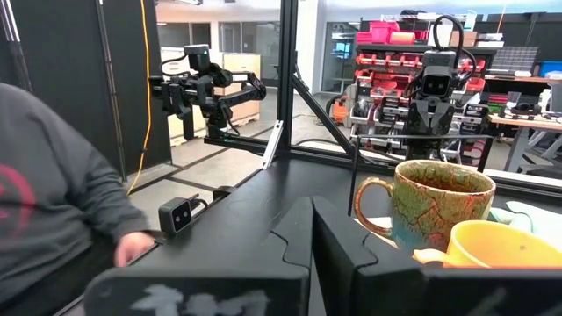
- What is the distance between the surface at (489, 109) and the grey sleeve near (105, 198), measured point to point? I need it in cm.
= 246
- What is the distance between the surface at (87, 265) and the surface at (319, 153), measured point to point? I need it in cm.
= 63
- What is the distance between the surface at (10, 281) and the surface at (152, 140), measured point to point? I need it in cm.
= 231
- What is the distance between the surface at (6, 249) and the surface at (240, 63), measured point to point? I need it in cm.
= 363
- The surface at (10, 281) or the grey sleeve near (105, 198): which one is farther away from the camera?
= grey sleeve near (105, 198)
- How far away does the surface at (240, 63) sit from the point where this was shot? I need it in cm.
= 384
